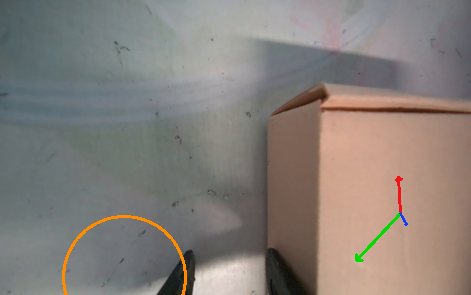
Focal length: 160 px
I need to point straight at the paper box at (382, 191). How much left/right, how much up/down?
6.5cm right and 4.6cm up
